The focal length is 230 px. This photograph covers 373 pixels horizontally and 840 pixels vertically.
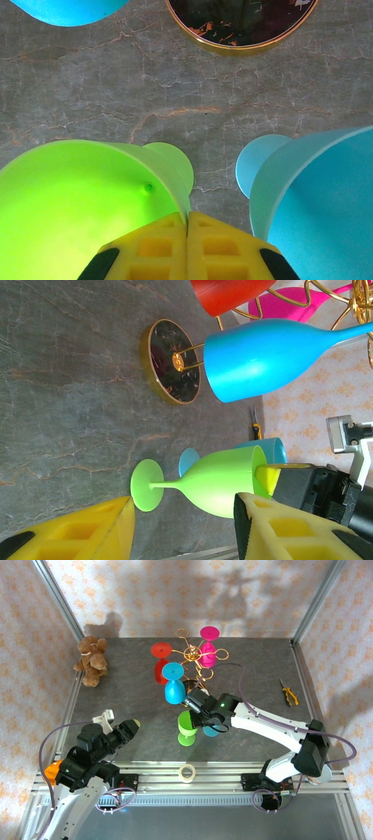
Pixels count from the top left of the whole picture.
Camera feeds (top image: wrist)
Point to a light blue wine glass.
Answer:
(314, 192)

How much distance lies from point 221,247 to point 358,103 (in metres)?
0.227

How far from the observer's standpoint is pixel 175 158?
9.53 inches

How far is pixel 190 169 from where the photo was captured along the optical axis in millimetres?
242

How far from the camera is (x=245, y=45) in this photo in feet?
0.702

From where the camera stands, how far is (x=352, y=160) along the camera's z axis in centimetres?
12.4

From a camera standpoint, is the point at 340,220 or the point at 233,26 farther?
the point at 233,26

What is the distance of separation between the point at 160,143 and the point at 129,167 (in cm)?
12.7

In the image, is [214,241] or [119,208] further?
[119,208]

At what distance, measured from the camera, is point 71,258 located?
0.390 ft

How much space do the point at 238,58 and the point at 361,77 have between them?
0.396ft

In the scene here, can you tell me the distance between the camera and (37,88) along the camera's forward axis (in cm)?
26.4

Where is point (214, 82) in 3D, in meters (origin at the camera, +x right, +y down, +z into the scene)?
(0.027, -0.058, 0.238)

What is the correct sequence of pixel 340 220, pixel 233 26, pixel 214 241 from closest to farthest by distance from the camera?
pixel 214 241 < pixel 340 220 < pixel 233 26

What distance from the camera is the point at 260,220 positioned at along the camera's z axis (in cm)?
8.3

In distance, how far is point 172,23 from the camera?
24.3 cm

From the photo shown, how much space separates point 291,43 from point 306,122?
0.268 feet

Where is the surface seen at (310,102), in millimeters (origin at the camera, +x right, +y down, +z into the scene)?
(122, -36, 227)
